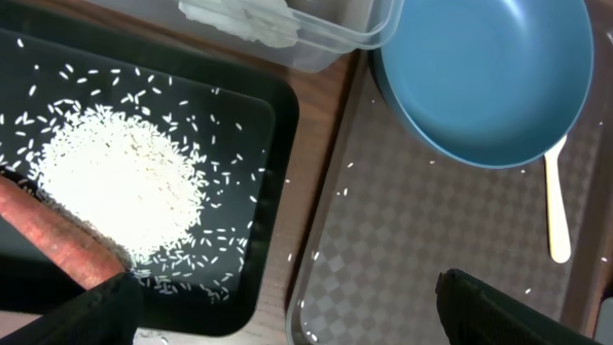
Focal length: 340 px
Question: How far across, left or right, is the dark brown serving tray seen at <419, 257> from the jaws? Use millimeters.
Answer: Estimate: 121 millimeters to the right.

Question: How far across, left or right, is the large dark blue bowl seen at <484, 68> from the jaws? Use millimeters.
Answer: Estimate: 191 millimeters to the right.

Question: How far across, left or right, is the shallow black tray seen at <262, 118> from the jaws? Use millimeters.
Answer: Estimate: 19 millimeters to the left.

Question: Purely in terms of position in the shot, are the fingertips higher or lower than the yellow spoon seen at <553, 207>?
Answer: In the shot, the fingertips appear lower than the yellow spoon seen at <553, 207>.

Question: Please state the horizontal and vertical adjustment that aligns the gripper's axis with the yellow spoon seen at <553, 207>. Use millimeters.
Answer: Move 271 millimeters to the right and 108 millimeters down.

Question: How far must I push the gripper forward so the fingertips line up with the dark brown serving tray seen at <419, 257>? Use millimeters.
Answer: 168 millimeters.

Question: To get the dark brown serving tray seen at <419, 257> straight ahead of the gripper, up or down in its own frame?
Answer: It's down in the gripper's frame.

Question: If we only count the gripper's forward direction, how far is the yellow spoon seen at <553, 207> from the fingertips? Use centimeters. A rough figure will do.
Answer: Still 21 centimeters.

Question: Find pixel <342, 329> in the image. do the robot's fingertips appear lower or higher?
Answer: The robot's fingertips are higher in the image.

